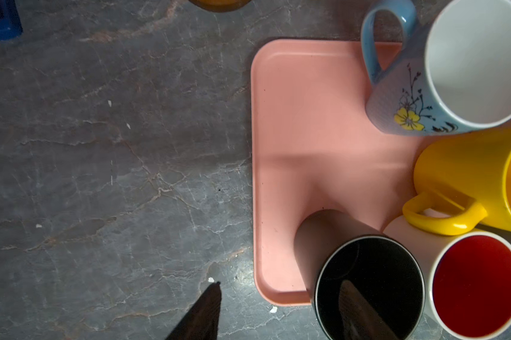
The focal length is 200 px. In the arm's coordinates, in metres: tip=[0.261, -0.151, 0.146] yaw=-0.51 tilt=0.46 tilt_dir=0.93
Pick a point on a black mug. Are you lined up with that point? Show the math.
Black mug: at (368, 264)
Where the gripper would land: (270, 224)
Gap right in the picture ≈ 0.102 m
Gap up in the picture ≈ -0.036 m
Picture right, in the arm's axes = (cos(yaw), sin(yaw)) = (cos(-0.51), sin(-0.51)) = (0.873, -0.488)
Picture up, in the arm's axes = (-sin(yaw), cos(yaw)) = (0.488, 0.873)
Move = gap right × picture right + gap up × picture up = 0.102 × (0.873, -0.488) + (-0.036) × (0.488, 0.873) = (0.071, -0.081) m
Goal = tip + move = (0.261, -0.151) + (0.071, -0.081) = (0.332, -0.232) m
Distance to move = √(0.071² + (-0.081)²) = 0.108 m
Lined up (within 0.02 m)? 0.108 ≥ 0.02, so no
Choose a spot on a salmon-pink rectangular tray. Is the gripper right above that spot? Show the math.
Salmon-pink rectangular tray: at (305, 124)
Where the gripper would land: (270, 224)
Gap right in the picture ≈ 0.040 m
Gap up in the picture ≈ 0.106 m
Picture right, in the arm's axes = (cos(yaw), sin(yaw)) = (cos(-0.51), sin(-0.51)) = (0.873, -0.488)
Picture up, in the arm's axes = (-sin(yaw), cos(yaw)) = (0.488, 0.873)
Move = gap right × picture right + gap up × picture up = 0.040 × (0.873, -0.488) + 0.106 × (0.488, 0.873) = (0.087, 0.073) m
Goal = tip + move = (0.261, -0.151) + (0.087, 0.073) = (0.348, -0.078) m
Distance to move = √(0.087² + 0.073²) = 0.114 m
Lined up (within 0.02 m)? 0.114 ≥ 0.02, so no
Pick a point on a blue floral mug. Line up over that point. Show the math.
Blue floral mug: at (399, 102)
Where the gripper would land: (270, 224)
Gap right in the picture ≈ 0.100 m
Gap up in the picture ≈ 0.106 m
Picture right, in the arm's axes = (cos(yaw), sin(yaw)) = (cos(-0.51), sin(-0.51)) = (0.873, -0.488)
Picture up, in the arm's axes = (-sin(yaw), cos(yaw)) = (0.488, 0.873)
Move = gap right × picture right + gap up × picture up = 0.100 × (0.873, -0.488) + 0.106 × (0.488, 0.873) = (0.139, 0.044) m
Goal = tip + move = (0.261, -0.151) + (0.139, 0.044) = (0.400, -0.107) m
Distance to move = √(0.139² + 0.044²) = 0.146 m
Lined up before the move (within 0.02 m)? 0.146 ≥ 0.02, so no
